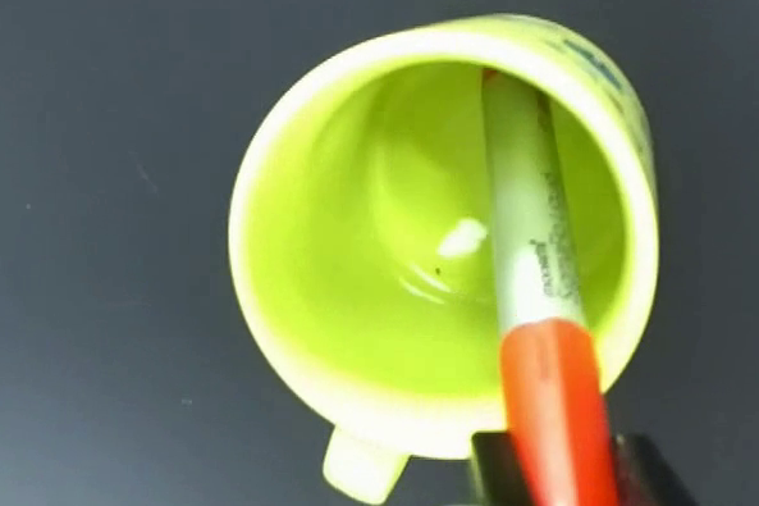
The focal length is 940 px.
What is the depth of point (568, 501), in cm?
15.5
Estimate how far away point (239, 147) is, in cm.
28.3
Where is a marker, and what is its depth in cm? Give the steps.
Pixel: (551, 364)
Endpoints: (501, 336), (584, 321)
Span in the image = √((584 - 501)² + (336 - 321)²) = 84 px
Physical span ≈ 1.6 cm
Distance = focal length × physical span / span in the image = 940 × 1.6 / 84 = 17.9 cm
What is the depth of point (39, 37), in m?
0.28
